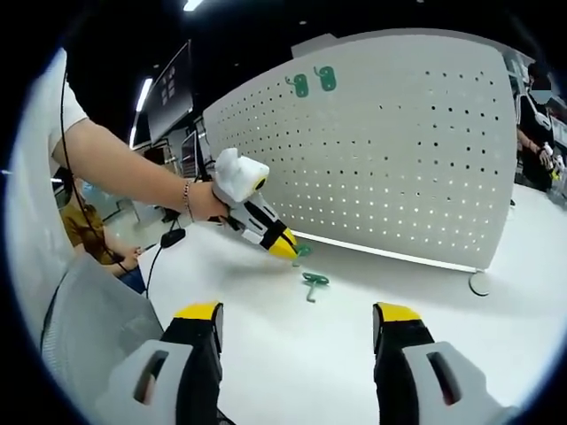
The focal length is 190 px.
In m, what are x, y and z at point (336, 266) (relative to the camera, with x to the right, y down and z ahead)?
(0.075, 0.088, 0.324)

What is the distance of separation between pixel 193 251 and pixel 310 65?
19.89 inches

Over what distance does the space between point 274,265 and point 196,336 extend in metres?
0.294

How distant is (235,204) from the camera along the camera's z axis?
270mm

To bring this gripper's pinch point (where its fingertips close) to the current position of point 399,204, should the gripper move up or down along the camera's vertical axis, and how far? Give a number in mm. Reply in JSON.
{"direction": "up", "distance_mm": 76}

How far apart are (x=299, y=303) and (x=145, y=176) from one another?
317 millimetres

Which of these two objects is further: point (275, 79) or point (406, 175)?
point (275, 79)

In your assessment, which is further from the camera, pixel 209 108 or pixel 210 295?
pixel 209 108

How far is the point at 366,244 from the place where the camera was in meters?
0.337

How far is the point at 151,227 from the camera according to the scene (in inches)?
116.09

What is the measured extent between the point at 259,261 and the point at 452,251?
0.370 metres

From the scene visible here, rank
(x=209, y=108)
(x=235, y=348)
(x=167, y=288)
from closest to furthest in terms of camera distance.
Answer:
(x=235, y=348) → (x=167, y=288) → (x=209, y=108)

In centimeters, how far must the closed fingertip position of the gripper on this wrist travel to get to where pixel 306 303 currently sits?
15.2

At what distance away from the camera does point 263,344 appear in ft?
0.668

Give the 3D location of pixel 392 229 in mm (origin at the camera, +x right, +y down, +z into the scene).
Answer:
(168, 20, 290)

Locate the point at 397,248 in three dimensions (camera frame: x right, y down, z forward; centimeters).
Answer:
(18.4, 5.5, 29.8)

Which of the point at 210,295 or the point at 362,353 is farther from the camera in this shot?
the point at 210,295

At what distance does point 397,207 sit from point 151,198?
1.322 feet

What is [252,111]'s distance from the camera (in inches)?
14.02

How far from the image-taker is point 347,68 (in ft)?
0.683

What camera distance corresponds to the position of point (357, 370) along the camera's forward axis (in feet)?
0.491

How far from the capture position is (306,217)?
40.1cm

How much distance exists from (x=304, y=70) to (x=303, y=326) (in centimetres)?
40.0

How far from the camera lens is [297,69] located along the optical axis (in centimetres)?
25.2

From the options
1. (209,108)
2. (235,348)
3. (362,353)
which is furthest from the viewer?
(209,108)

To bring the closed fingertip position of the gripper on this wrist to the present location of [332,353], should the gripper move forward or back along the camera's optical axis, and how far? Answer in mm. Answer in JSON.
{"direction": "forward", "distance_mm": 51}

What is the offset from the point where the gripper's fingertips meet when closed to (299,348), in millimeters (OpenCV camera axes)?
(-5, 107, 65)
